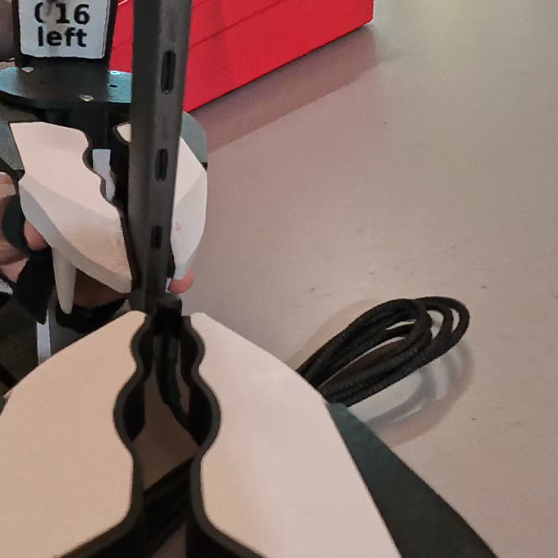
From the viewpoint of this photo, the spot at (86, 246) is 14.4 cm away.
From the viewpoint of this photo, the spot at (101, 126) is 21.3 cm away.
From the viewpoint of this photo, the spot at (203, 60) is 44.8 cm away.
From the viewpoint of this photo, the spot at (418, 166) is 33.6 cm away.
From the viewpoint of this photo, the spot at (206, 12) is 42.8 cm away.
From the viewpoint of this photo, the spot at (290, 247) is 30.4 cm away.
